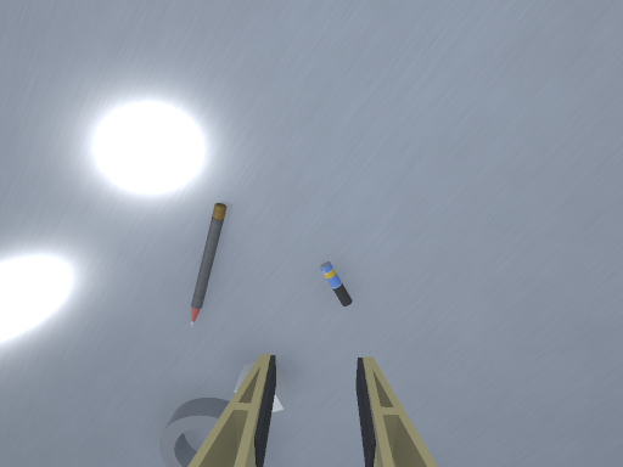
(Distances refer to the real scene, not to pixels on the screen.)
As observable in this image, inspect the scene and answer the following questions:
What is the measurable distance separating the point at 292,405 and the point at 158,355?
0.152 metres

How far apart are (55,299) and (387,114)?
0.366 metres

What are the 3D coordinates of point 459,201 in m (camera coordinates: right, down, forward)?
(0.123, -0.027, 0.287)

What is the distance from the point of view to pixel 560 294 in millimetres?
308

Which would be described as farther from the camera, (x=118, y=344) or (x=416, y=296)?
(x=118, y=344)

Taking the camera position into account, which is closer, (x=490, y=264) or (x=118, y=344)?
(x=490, y=264)

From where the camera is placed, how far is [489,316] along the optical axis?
320 millimetres

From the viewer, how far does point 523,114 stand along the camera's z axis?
0.860 ft

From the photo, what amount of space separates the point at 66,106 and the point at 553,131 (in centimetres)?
39.0

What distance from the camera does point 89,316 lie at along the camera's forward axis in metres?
0.354

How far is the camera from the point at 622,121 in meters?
0.258

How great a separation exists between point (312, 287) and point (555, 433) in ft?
0.982

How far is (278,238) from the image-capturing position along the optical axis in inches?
12.22

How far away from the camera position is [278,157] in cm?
28.7

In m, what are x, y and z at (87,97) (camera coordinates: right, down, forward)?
(-0.184, -0.111, 0.282)

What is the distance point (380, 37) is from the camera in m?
0.252

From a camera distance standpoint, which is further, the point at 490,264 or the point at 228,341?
the point at 228,341
